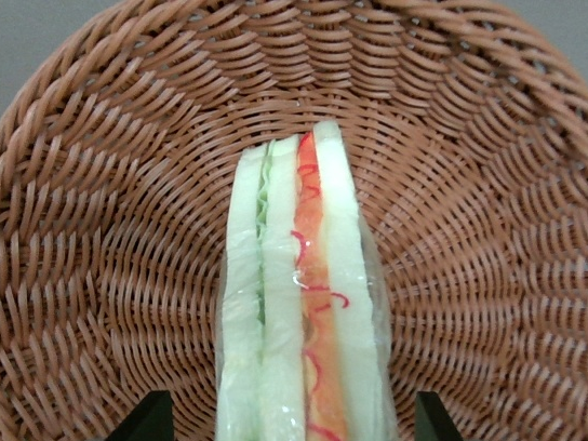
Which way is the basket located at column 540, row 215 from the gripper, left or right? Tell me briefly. Should be right.
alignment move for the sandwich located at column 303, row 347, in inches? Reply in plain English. 0.2 inches to the right and 1.4 inches up in the gripper's frame.
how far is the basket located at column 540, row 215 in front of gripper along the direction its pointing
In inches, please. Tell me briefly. 1.5 inches from the fingertips.
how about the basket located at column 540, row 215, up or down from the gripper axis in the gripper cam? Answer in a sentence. Head up to aim at the basket located at column 540, row 215.
